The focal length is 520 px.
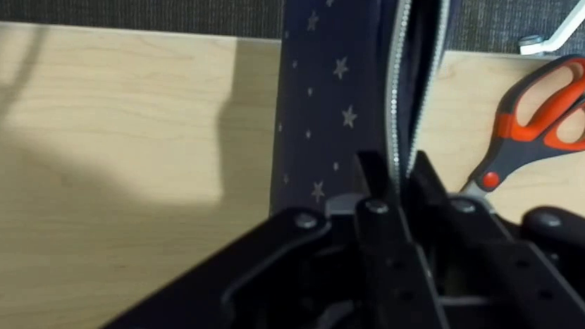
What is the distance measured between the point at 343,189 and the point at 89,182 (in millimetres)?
234

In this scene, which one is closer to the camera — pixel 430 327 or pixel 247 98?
pixel 430 327

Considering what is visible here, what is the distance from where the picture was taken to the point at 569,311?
0.280ft

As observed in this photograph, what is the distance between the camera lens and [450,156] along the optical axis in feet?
1.24

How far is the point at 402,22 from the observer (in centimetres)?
15.4

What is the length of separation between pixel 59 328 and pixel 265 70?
23.6 centimetres

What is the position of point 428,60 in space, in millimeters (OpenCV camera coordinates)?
(42, -32, 157)

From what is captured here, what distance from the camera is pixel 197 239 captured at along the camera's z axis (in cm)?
37.4

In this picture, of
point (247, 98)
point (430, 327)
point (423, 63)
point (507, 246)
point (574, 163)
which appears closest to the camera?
point (430, 327)

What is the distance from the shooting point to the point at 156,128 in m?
0.35

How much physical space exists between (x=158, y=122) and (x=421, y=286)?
286 mm

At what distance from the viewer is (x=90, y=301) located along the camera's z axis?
14.85 inches

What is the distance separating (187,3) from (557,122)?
2.820 feet

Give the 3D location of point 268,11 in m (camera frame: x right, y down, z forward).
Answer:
(-0.051, -0.324, 1.079)

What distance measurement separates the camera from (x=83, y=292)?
0.38 meters

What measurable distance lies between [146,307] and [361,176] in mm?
78

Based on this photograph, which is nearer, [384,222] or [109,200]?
[384,222]

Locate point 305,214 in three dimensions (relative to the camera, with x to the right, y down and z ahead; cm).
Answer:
(0.3, 1.2, 12.3)

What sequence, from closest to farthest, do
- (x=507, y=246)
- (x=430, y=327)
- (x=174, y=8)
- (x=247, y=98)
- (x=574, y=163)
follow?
1. (x=430, y=327)
2. (x=507, y=246)
3. (x=247, y=98)
4. (x=574, y=163)
5. (x=174, y=8)

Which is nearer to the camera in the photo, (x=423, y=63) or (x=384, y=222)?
(x=384, y=222)

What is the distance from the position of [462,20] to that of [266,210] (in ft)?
3.00

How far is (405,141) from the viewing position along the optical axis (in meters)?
0.16

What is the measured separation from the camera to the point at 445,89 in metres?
0.36
